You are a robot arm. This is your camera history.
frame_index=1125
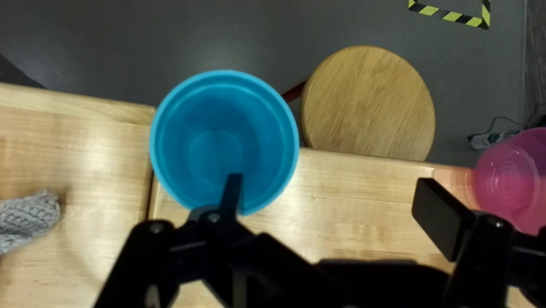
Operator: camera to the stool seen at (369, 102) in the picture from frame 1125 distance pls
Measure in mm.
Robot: ~703 millimetres
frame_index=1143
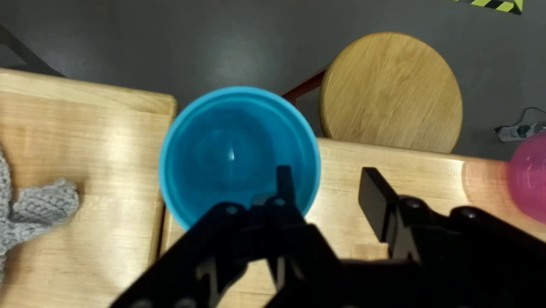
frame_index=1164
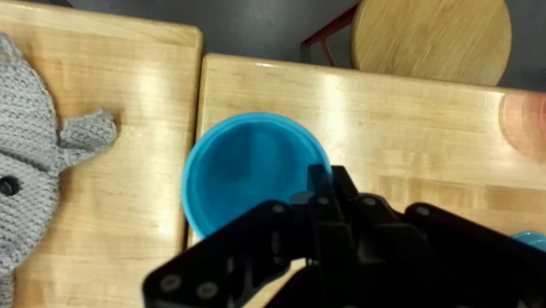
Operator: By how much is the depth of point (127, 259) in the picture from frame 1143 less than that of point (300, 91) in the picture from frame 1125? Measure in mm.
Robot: 551 millimetres
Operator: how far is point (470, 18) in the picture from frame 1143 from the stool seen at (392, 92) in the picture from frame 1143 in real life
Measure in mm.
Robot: ~1239 millimetres
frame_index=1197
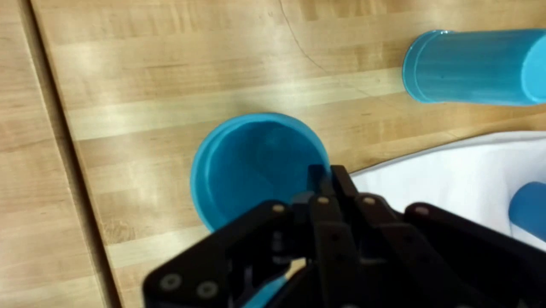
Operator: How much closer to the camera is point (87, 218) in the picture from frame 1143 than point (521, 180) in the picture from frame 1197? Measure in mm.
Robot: 131 millimetres
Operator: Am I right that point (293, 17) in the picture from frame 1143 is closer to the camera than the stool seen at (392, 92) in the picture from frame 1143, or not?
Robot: Nope
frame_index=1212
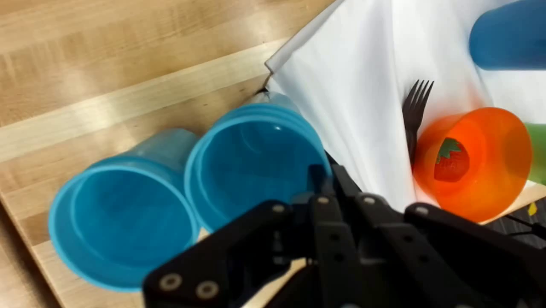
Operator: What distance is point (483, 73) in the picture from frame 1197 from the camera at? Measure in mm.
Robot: ~249 millimetres
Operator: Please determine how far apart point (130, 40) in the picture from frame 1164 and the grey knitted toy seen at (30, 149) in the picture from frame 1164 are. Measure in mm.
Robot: ~129 millimetres
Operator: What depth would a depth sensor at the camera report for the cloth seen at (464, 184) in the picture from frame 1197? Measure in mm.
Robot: ~381 millimetres
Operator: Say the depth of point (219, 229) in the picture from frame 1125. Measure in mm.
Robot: ~106 millimetres
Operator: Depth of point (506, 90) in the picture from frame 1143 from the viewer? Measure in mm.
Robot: ~1558 millimetres
